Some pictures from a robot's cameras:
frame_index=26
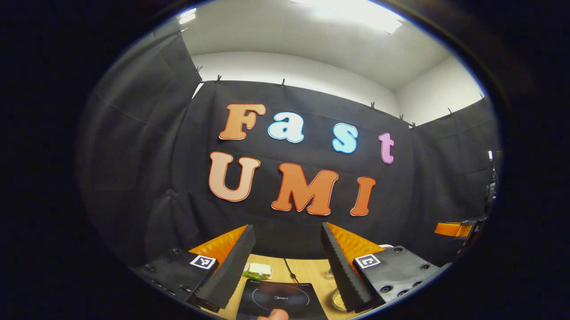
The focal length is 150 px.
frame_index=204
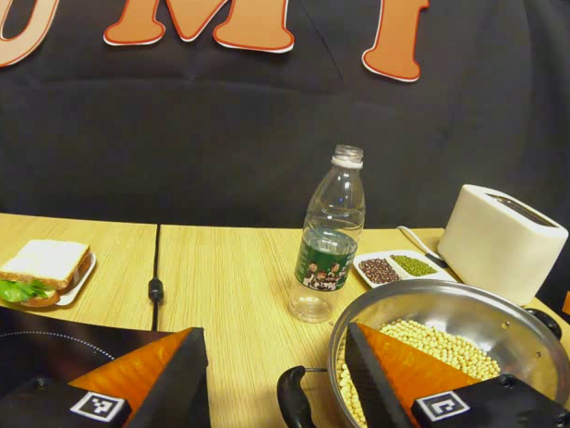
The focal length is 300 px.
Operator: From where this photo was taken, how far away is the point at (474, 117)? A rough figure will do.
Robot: 61 cm
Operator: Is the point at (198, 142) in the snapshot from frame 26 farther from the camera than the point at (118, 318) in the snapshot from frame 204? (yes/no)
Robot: yes
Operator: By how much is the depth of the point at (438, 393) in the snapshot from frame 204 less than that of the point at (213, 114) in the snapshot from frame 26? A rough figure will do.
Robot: 79 cm
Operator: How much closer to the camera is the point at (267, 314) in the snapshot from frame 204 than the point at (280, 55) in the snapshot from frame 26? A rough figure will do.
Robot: 176 cm
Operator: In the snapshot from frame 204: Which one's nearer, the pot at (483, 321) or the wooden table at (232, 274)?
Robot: the pot
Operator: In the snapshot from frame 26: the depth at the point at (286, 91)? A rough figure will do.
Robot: 101 cm
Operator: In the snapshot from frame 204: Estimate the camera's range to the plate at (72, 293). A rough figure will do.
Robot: 28 cm
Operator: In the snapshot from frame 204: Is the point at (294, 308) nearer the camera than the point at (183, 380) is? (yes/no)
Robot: no
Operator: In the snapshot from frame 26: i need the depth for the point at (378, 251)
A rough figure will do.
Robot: 7 cm
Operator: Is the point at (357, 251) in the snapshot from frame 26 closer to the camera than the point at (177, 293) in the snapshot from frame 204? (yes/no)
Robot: yes
